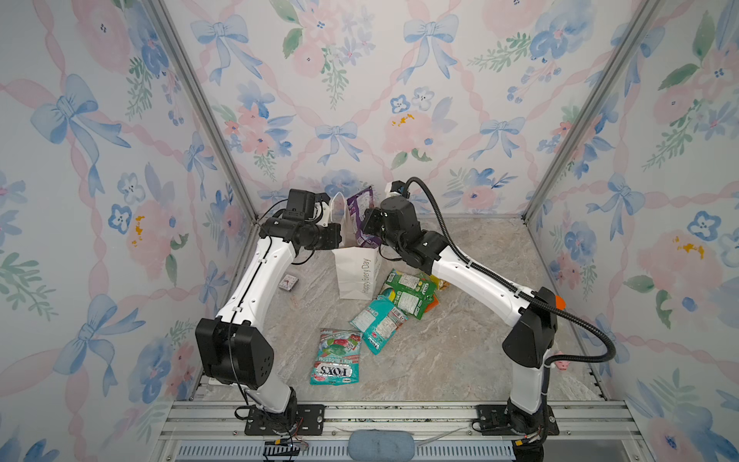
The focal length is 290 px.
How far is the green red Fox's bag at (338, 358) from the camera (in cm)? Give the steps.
Edges: (315, 356), (361, 359)
Real size ≈ 13.4 cm
Size in the image = √((361 - 315)² + (359 - 356)²) = 46 px
Distance from the camera = focal length · real size / size in the image = 290 · 13.4 / 46 = 84.5 cm
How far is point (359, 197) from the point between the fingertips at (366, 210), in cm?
6.1
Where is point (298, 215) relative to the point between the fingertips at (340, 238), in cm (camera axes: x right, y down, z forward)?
-6.6, -4.4, -20.6
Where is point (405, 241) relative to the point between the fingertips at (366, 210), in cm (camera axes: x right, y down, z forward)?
8.6, 8.9, -18.8
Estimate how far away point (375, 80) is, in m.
0.862
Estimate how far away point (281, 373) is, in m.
0.832
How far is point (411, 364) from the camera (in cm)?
85.0
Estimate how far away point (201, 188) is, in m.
0.912
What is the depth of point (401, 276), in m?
0.991
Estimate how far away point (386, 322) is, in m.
0.896
